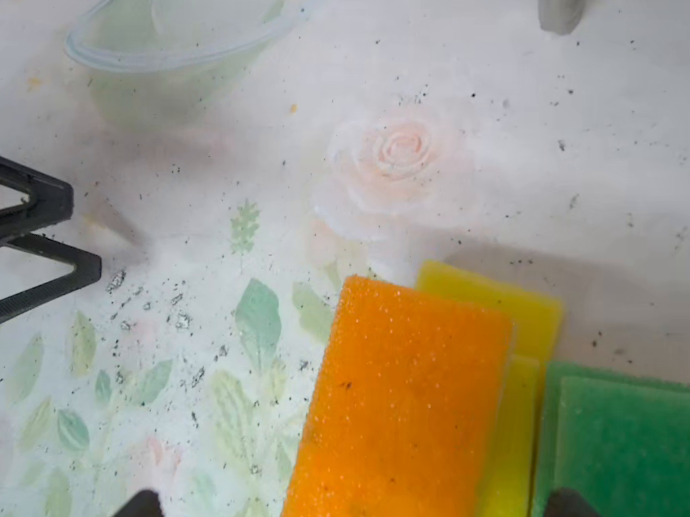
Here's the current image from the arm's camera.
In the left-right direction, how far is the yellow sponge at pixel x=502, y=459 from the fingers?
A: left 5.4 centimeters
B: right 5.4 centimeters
B: right 5.4 centimeters

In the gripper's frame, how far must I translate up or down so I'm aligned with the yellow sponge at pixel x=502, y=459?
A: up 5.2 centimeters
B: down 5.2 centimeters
B: down 5.2 centimeters

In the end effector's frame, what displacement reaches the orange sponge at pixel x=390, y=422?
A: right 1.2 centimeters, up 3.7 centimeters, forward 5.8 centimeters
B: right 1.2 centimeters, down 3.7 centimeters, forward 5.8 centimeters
B: right 1.2 centimeters, down 3.7 centimeters, forward 5.8 centimeters

